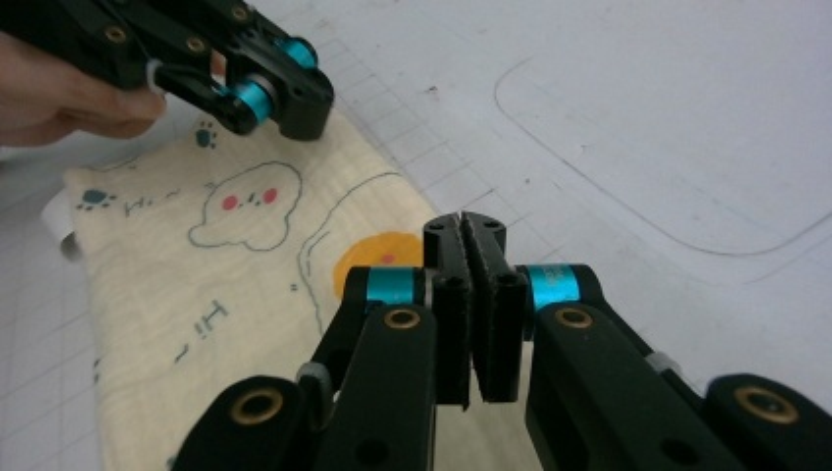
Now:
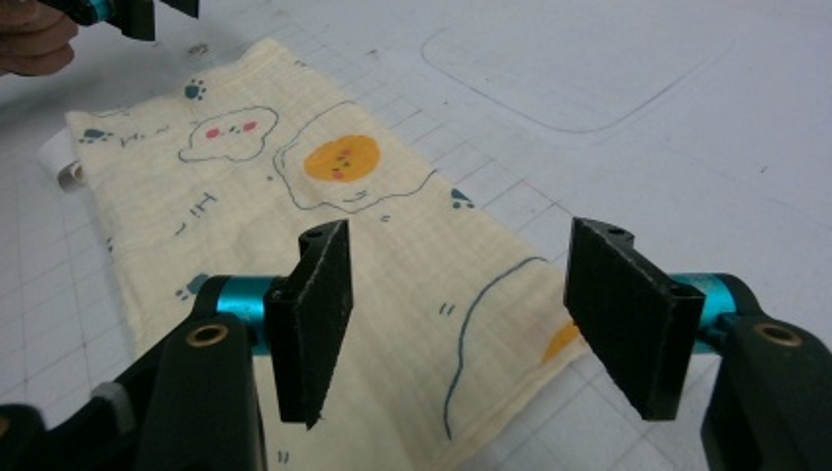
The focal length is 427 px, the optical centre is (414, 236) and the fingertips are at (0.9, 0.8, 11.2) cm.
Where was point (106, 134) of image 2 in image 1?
[109, 197]
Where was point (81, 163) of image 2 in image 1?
[79, 237]
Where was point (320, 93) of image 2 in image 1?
[352, 153]
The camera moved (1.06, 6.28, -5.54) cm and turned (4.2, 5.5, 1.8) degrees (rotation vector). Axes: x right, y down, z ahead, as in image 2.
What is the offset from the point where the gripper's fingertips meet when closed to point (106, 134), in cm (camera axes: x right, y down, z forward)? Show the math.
Match in image 1: (109, 197)
Lens distortion: small
Corrected for the turn = (109, 197) rotated by (-4.2, -5.5, -1.8) degrees = (43, 238)
Shift in y = 238 − 134 = 104 px
Pixels from centre = 238 − 236 = 2 px
Depth = (focal length × move down − pixels from centre × move ahead) / shift = (427 × 6.28 − 2 × (-5.54)) / 104 = (2681.56 − (-11.08)) / 104 = 2692.64 / 104 = 25.9 cm
Right of the camera ≈ -18.9 cm
Down from the camera ≈ -6.3 cm
From the fingertips = (right, down, depth) − fingertips = (-18.9, -6.3, 25.9) − (0.9, 0.8, 11.2) = (-19.8, -7.1, 14.7) cm
Is that point where the fingertips would close? no
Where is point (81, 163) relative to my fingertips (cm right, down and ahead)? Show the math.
Match in image 1: (79, 237)
Lens distortion: small
Corrected for the turn = (79, 237) rotated by (-4.2, -5.5, -1.8) degrees = (6, 282)
Shift in y = 282 − 163 = 119 px
Pixels from centre = 282 − 236 = 46 px
Depth = (focal length × move down − pixels from centre × move ahead) / shift = (427 × 6.28 − 46 × (-5.54)) / 119 = (2681.56 − (-254.84)) / 119 = 2936.4 / 119 = 24.7 cm
Right of the camera ≈ -19.5 cm
Down from the camera ≈ -4.2 cm
From the fingertips = (right, down, depth) − fingertips = (-19.5, -4.2, 24.7) − (0.9, 0.8, 11.2) = (-20.4, -5.0, 13.5) cm
Is that point where the fingertips would close? no
